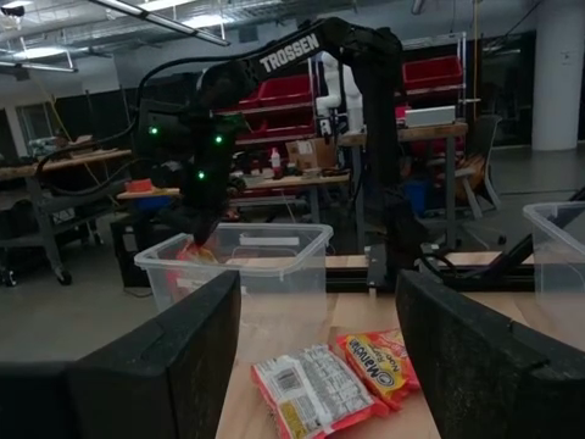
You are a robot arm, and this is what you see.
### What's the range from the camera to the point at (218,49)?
Approx. 534.3 centimetres.

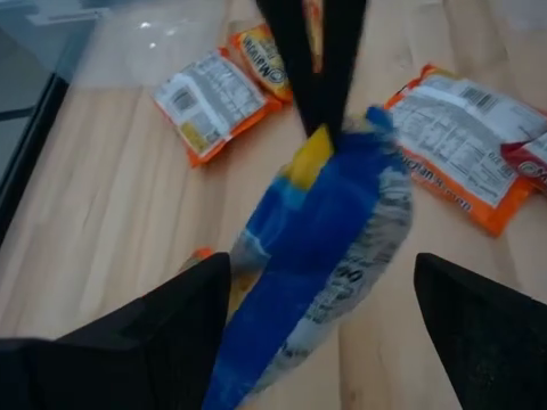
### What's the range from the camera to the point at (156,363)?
Approx. 6.2 centimetres.

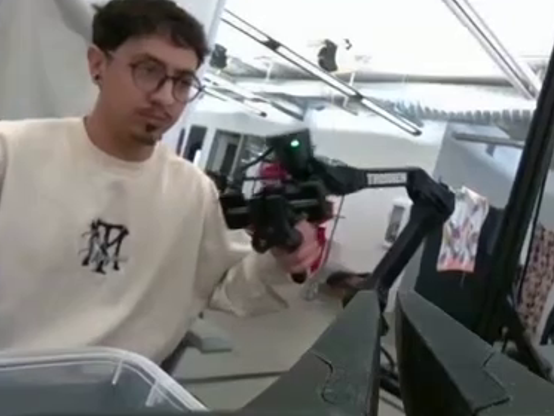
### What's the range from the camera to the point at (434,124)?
Approx. 514.6 centimetres.

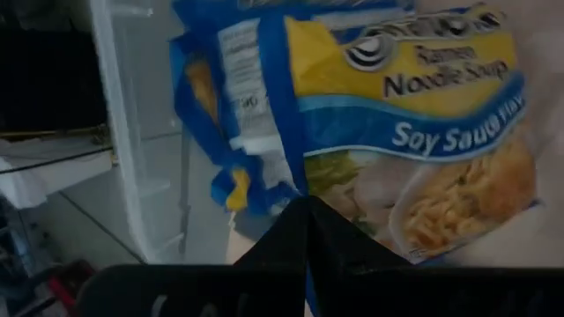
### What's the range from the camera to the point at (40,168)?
Approx. 180.1 centimetres.

